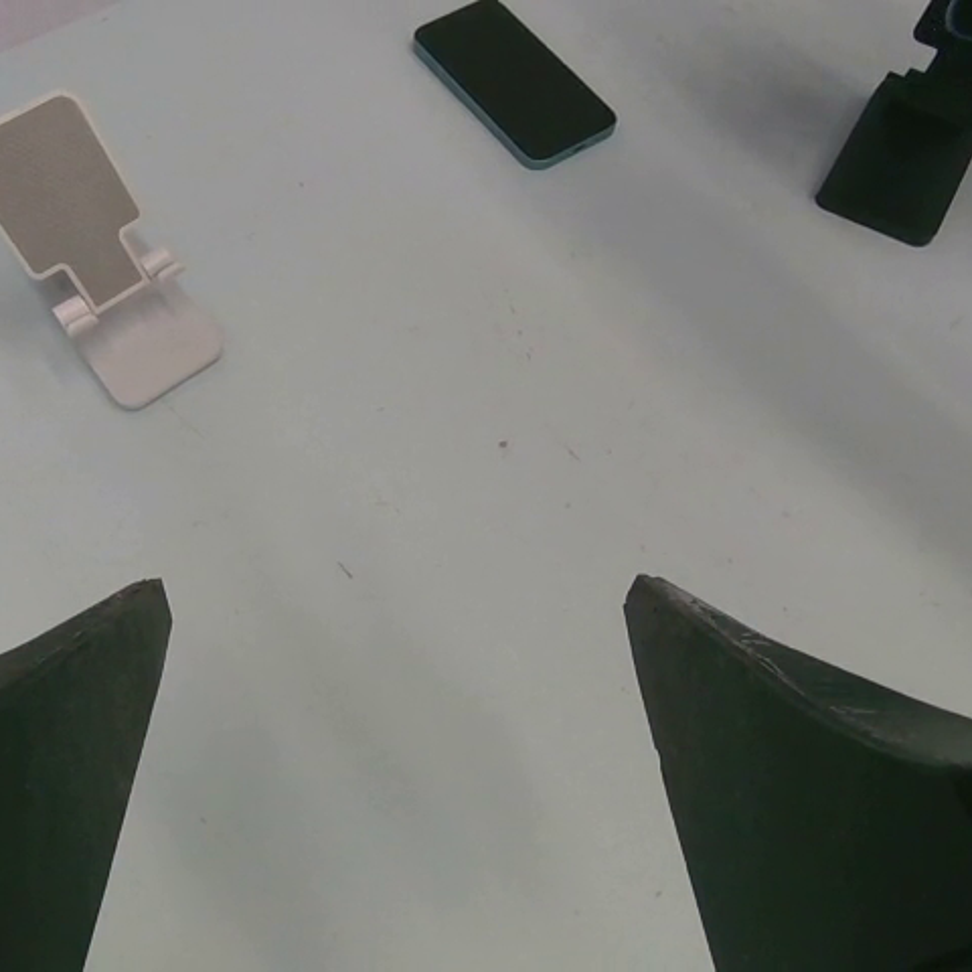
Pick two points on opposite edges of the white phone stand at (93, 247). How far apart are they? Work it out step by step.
Physical size ≈ 5.2 cm
Edges: (41, 280), (133, 224)
Size in the image = √((133 − 41)² + (280 − 224)²) = 108 px
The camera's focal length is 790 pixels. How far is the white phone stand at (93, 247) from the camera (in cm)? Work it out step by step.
Depth = focal length × physical size ÷ size in the image = 790 × 5.2 ÷ 108 = 38.0 cm
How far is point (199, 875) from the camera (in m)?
0.33
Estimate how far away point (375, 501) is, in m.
0.40
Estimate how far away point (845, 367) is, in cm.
42.5
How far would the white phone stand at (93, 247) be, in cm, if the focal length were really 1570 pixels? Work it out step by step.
Depth = focal length × physical size ÷ size in the image = 1570 × 5.2 ÷ 108 = 75.6 cm
